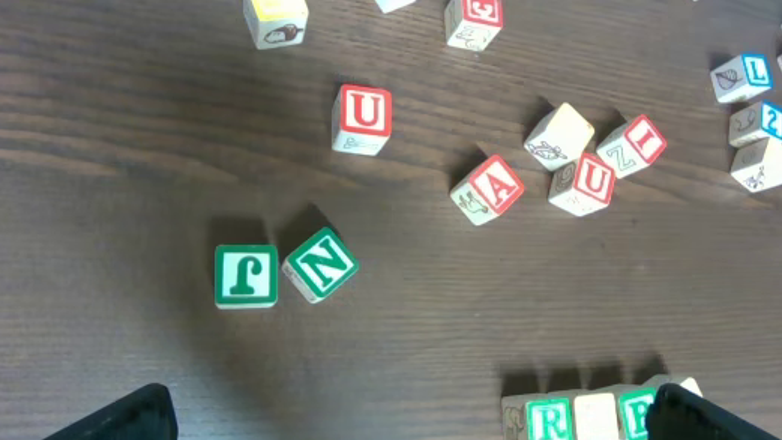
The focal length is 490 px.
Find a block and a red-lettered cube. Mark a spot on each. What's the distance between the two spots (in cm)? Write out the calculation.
Block: pixel (321, 265), depth ≈ 26.1 cm
Red-lettered cube: pixel (362, 117), depth ≈ 28.6 cm
Gap across the image ≈ 8.7 cm
Depth gap = 28.6 - 26.1 = 2.5 cm
Straight-line distance = sqrt(gap across the image^2 + depth gap^2) = sqrt(8.7^2 + 2.5^2) = 9.1 cm
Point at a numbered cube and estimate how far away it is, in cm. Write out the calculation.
Pixel: (475, 8)
Opposite edges: (446, 11), (502, 23)
Size in the image = sqrt((502 - 446)^2 + (23 - 11)^2) = 57 px
Real size ≈ 4.0 cm
Depth = focal length * real size / size in the image = 490 * 4.0 / 57 = 34.4 cm
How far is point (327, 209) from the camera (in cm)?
30.0
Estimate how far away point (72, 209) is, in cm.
25.5
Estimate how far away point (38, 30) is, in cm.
26.6
